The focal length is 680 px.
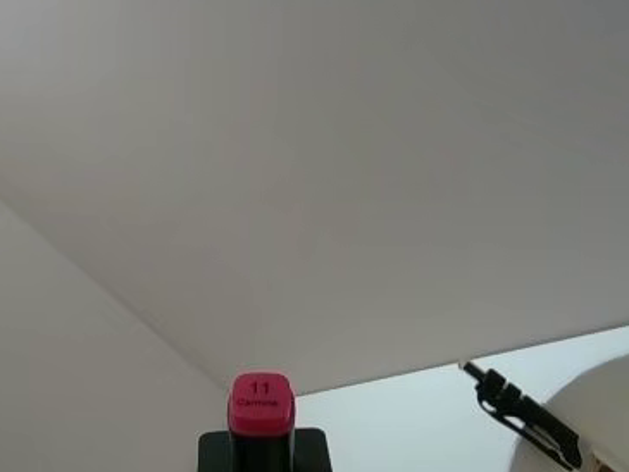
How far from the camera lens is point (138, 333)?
91.2 cm

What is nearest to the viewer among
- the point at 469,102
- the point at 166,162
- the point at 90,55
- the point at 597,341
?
the point at 469,102

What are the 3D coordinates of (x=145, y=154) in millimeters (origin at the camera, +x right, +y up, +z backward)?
(-158, 77, -624)

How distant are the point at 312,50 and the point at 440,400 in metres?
0.323

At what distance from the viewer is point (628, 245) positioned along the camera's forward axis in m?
0.436

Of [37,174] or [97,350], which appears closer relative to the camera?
[37,174]

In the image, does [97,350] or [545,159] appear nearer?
[545,159]

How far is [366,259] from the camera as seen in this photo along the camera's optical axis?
0.578 meters

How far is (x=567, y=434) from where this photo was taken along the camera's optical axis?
0.288 meters

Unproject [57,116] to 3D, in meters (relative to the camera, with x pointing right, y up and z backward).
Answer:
(-0.255, 0.119, -0.654)

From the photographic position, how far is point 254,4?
17.26 inches

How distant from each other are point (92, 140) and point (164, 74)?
0.532 ft

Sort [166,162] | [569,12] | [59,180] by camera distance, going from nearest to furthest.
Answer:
1. [569,12]
2. [166,162]
3. [59,180]

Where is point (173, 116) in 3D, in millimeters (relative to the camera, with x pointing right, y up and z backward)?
(-119, 101, -564)

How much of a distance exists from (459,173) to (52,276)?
614mm

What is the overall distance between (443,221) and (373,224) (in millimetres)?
63

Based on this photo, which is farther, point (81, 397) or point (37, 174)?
point (81, 397)

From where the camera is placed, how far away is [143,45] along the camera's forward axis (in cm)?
51.7

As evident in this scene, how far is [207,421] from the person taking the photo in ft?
3.037

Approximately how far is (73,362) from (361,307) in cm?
42.7

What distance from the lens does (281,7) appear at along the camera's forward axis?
430 mm

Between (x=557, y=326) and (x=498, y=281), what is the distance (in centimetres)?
5.5

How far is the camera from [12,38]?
595 millimetres
